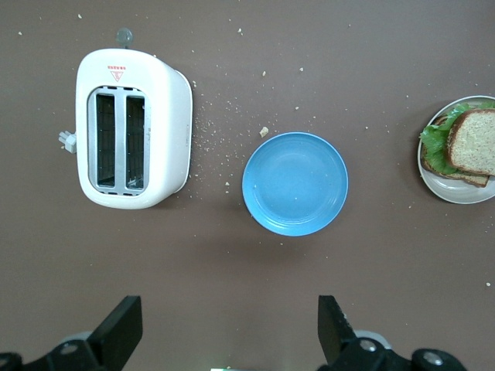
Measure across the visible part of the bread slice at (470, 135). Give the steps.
Real size ≈ 10.6 cm
Edge pixels: (470, 110), (470, 171)
Size in pixels = 171 - 110 = 61 px
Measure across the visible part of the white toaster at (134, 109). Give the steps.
Real size ≈ 21.4 cm
Edge pixels: (134, 50), (134, 208)
Size in pixels = 208 - 50 = 158 px
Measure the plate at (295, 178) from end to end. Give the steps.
Real size ≈ 19.7 cm
Edge pixels: (242, 184), (347, 184)
Size in pixels = 347 - 242 = 105 px
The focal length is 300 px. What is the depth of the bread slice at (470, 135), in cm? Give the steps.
Depth = focal length · real size / size in pixels = 300 · 10.6 / 61 = 52.1 cm
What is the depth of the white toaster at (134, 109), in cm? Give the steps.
Depth = focal length · real size / size in pixels = 300 · 21.4 / 158 = 40.6 cm
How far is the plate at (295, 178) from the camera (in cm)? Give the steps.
Depth = focal length · real size / size in pixels = 300 · 19.7 / 105 = 56.3 cm
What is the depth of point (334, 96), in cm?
55.1
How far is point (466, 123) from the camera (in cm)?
48.2
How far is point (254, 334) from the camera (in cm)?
64.8
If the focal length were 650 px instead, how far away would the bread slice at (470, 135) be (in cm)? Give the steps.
Depth = focal length · real size / size in pixels = 650 · 10.6 / 61 = 113.0 cm
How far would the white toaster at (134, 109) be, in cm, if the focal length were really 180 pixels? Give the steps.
Depth = focal length · real size / size in pixels = 180 · 21.4 / 158 = 24.4 cm
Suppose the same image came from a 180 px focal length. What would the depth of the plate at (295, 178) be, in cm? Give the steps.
Depth = focal length · real size / size in pixels = 180 · 19.7 / 105 = 33.8 cm
